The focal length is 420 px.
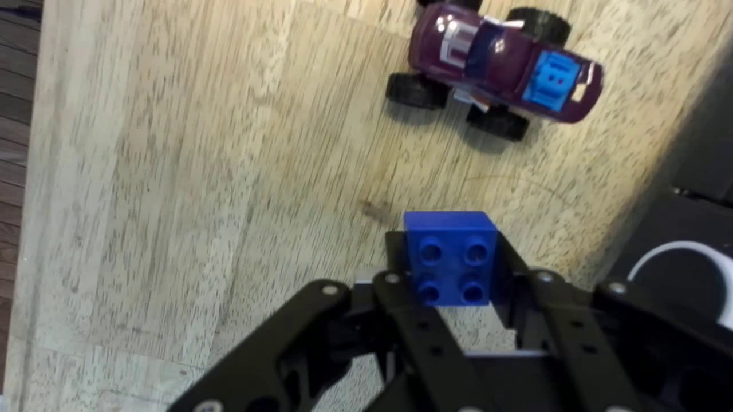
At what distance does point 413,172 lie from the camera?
21.2cm

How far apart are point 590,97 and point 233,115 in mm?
154

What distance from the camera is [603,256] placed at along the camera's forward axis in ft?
0.759

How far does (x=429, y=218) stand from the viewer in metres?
0.158

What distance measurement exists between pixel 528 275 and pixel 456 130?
0.325 ft

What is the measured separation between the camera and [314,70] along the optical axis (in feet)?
0.642

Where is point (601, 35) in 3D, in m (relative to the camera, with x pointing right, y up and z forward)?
(0.108, 0.082, 0.197)

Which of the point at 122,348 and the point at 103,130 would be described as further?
the point at 122,348

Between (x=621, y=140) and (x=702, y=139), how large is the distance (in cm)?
3.4

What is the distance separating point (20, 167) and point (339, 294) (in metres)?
1.363

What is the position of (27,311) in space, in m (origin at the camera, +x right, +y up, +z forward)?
(-0.183, -0.055, 0.225)

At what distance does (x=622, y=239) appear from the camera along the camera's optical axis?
0.750ft

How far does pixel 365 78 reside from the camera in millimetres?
198

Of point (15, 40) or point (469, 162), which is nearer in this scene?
point (469, 162)

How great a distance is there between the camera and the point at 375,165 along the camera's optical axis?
0.210 m

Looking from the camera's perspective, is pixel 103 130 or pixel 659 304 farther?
pixel 103 130

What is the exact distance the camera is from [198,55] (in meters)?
0.191
